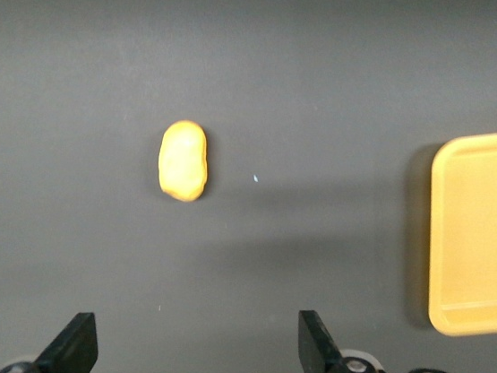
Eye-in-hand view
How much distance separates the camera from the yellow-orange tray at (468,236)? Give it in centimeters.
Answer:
45.6 centimeters
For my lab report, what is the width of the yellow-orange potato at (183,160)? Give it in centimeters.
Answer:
5.8 centimeters
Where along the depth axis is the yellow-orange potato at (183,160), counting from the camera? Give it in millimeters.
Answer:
401 millimeters
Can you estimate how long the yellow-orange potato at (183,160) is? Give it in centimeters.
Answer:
9.5 centimeters
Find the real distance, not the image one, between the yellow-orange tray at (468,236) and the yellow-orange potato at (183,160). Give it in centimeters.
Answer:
38.8 centimeters
